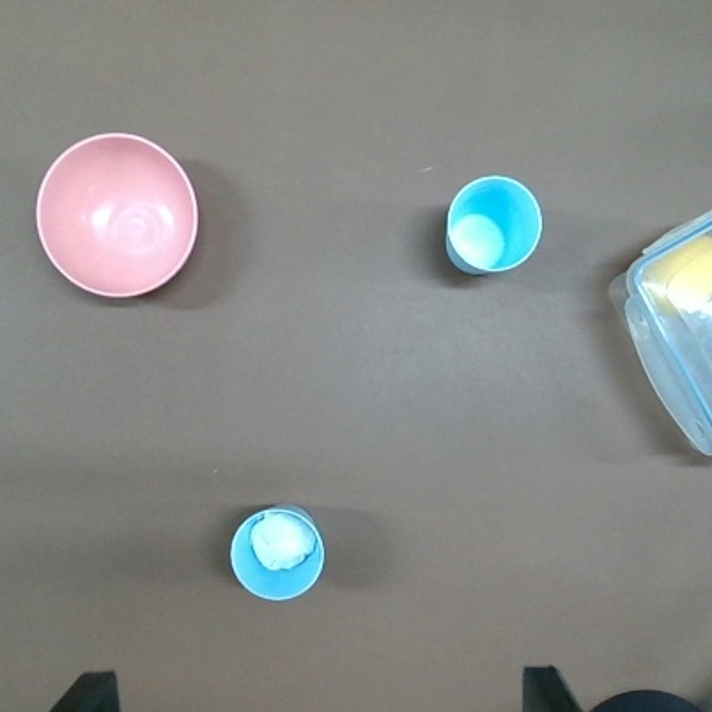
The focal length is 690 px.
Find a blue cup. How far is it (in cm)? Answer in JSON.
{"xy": [493, 213], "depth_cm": 61.9}
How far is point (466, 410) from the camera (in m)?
0.645
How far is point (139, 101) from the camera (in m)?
0.615
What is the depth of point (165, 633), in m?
0.653
